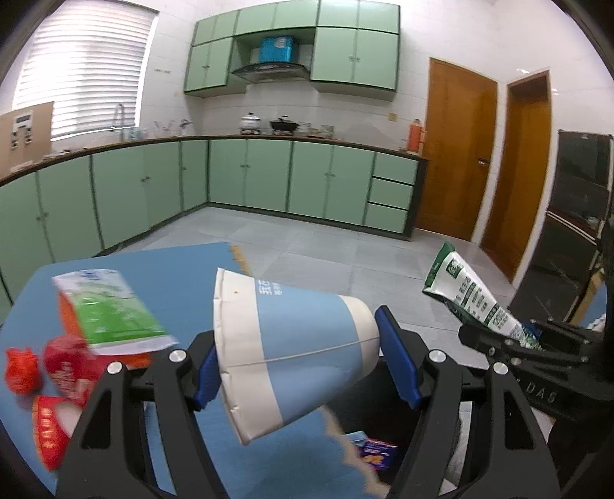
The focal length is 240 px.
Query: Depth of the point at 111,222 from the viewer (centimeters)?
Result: Maybe 122.9 centimeters.
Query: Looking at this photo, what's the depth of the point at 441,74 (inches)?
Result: Its depth is about 68.5 inches.
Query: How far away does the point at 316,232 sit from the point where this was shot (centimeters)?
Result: Approximately 203.2 centimeters.
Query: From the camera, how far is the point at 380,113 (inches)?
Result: Approximately 83.7 inches.
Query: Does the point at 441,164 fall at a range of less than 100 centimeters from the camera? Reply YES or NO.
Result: NO
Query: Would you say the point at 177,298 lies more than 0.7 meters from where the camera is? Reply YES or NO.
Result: NO
